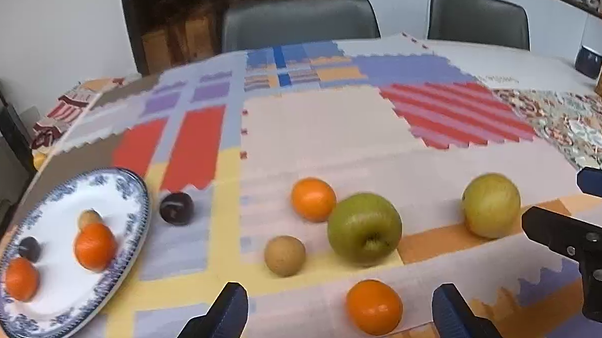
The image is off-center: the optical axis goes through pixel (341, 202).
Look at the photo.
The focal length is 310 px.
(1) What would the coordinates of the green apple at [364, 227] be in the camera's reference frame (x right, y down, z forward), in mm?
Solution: 15, 12, 188
